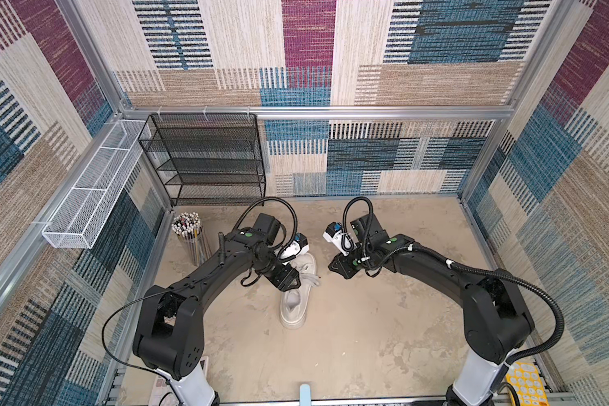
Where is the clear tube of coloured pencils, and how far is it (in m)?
(188, 227), 0.905 m
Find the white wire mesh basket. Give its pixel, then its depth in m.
(82, 214), 0.729 m
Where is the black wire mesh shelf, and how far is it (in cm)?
(197, 156), 110.5 cm
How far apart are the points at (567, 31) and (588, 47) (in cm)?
9.8
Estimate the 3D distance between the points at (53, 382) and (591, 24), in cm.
146.6
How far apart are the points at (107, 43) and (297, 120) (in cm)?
54.7
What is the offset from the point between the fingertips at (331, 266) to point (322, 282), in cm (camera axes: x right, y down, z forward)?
-2.2, 6.1, 7.7
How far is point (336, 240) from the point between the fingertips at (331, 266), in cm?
10.8
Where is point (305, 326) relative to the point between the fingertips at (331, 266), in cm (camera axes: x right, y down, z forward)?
-7.5, 17.6, -0.4
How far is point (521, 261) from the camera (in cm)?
95.9
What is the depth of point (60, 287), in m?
0.720
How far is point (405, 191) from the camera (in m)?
1.267
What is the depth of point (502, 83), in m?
0.918
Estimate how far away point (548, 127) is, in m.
0.831
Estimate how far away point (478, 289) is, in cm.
49.1
